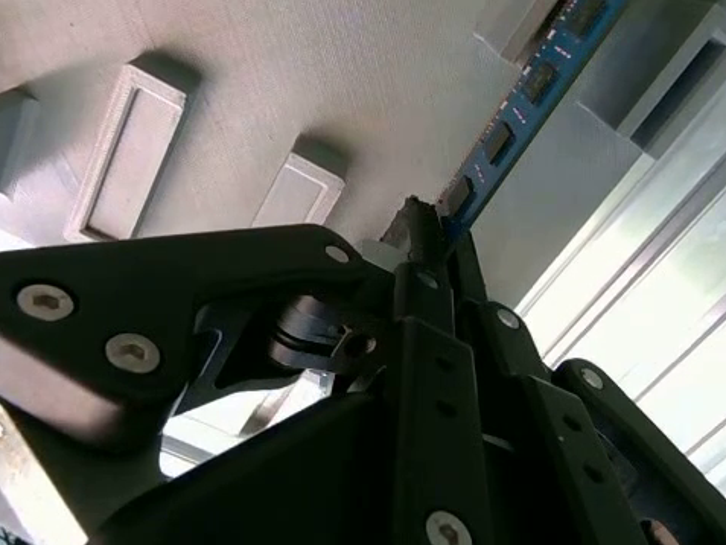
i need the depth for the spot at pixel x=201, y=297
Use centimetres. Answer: about 9.2 cm
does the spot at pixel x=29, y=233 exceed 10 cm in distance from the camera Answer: yes
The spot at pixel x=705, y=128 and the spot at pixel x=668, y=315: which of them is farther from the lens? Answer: the spot at pixel x=668, y=315
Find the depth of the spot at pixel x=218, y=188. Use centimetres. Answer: about 18.2 cm
